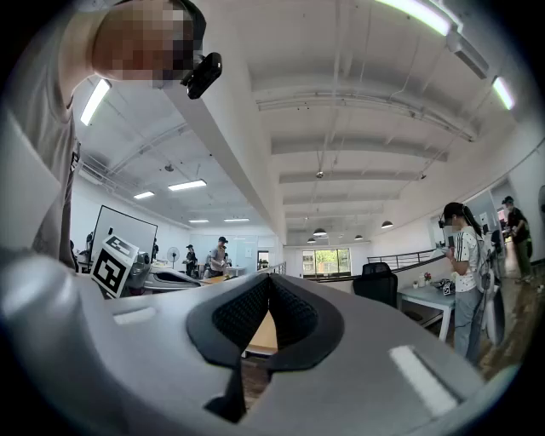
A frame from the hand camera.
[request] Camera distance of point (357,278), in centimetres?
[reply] 120.8 centimetres
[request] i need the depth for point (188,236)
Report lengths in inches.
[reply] 244.1 inches
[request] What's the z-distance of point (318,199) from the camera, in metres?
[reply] 5.316 metres
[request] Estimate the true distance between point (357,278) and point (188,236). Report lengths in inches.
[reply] 292.6 inches
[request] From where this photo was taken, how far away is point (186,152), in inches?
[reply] 109.1 inches
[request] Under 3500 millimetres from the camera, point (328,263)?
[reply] No
